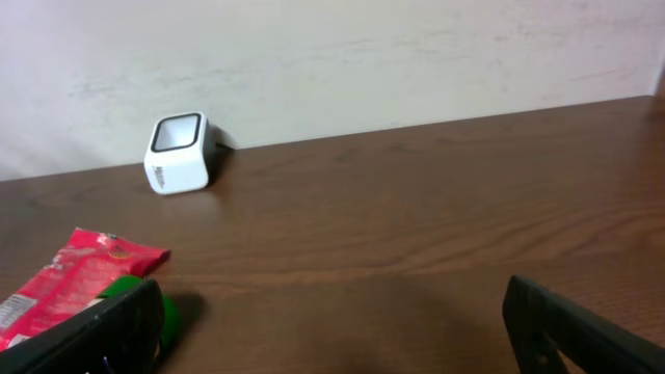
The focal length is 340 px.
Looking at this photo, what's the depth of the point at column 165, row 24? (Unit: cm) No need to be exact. The point at column 165, row 24 sits about 51 cm away.
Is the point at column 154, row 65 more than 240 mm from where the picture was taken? Yes.
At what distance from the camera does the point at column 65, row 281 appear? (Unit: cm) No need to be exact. It's about 31 cm away.
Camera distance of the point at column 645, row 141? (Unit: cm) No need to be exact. 45 cm or so.
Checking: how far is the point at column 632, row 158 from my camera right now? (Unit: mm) The camera is 419 mm from the point at column 632, row 158.
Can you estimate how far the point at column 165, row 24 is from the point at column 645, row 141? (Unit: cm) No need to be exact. ~70 cm
